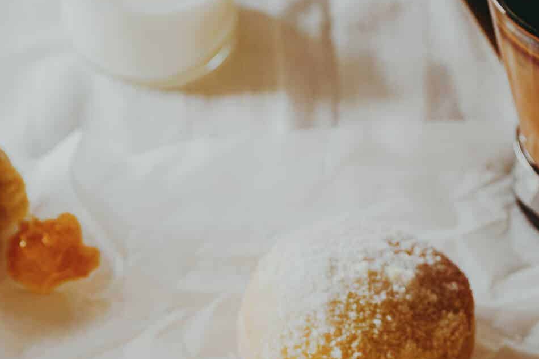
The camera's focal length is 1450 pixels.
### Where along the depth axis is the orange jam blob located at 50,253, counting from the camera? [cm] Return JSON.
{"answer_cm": 47.3}

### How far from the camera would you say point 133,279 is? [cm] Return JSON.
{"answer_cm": 48.2}

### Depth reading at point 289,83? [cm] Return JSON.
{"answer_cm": 54.5}

